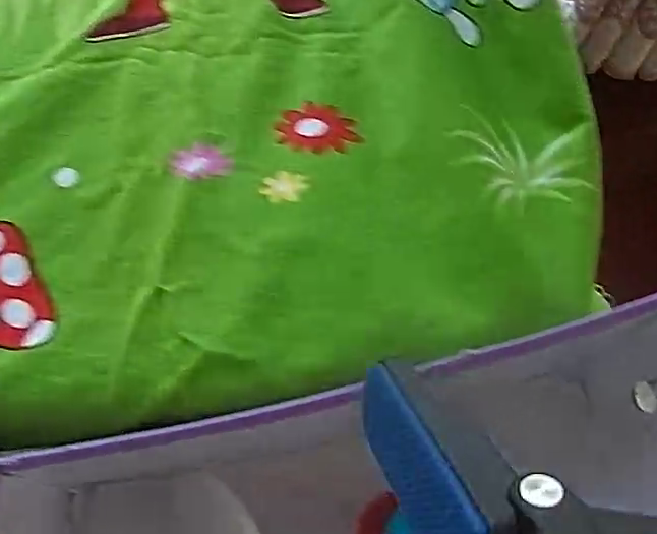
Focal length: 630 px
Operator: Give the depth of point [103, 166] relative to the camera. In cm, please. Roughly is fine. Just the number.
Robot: 24
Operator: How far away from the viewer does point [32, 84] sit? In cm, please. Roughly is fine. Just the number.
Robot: 25
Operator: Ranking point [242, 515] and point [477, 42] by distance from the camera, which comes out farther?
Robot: point [477, 42]
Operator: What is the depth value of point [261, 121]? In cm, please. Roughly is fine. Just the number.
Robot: 26
